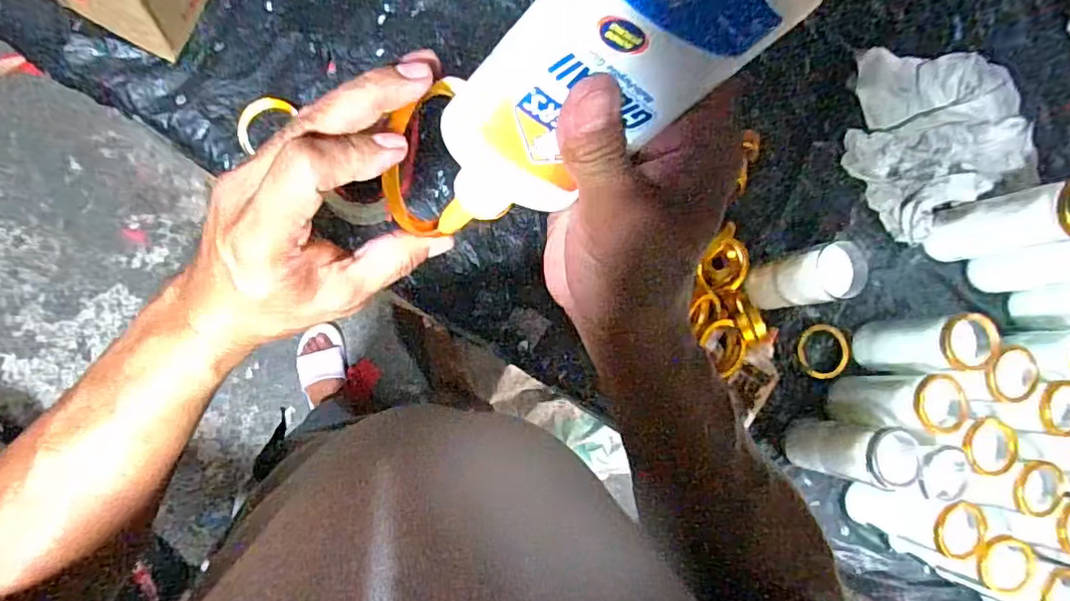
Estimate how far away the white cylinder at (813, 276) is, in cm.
70.3
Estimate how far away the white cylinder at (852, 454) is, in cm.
71.6
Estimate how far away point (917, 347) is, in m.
0.690
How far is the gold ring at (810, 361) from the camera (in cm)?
77.6
